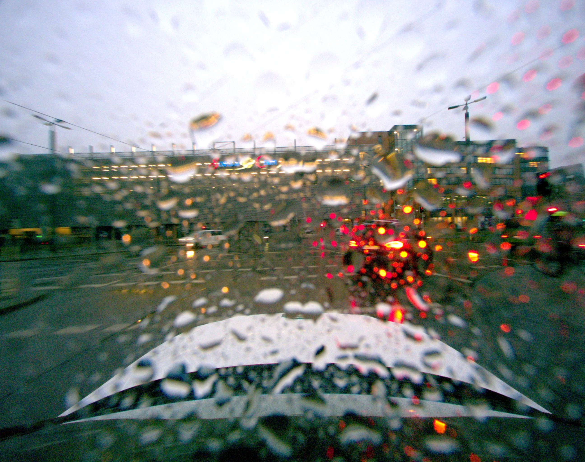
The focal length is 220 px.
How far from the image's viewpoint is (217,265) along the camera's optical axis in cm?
965

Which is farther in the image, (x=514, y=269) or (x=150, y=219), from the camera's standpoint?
(x=150, y=219)

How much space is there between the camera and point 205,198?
185 feet

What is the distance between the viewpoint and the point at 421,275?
6990 millimetres

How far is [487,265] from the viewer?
833 cm

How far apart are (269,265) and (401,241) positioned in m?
5.38

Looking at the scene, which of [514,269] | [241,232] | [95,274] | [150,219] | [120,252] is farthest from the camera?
[241,232]

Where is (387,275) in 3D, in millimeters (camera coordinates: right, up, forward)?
(2723, -1357, 6583)

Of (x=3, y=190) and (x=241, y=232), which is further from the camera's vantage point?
(x=3, y=190)

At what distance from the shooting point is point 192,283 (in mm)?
6549

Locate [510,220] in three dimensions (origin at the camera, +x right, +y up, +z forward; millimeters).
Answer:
(12883, 558, 13193)

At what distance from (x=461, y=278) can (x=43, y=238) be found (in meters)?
87.4

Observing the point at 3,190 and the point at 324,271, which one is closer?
the point at 324,271

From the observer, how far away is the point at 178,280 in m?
6.76

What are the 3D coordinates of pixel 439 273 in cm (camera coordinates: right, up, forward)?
(464, -142, 709)

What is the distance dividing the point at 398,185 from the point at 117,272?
884 inches

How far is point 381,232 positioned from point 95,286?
8.42 metres

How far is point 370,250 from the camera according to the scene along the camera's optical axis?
6.65 metres

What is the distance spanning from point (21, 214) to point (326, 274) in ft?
92.6

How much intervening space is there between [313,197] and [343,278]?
50.5 metres

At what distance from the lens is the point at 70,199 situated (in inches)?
2205

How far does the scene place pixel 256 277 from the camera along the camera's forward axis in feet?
23.3

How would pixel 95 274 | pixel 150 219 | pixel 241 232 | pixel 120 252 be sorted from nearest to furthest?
pixel 95 274, pixel 120 252, pixel 150 219, pixel 241 232
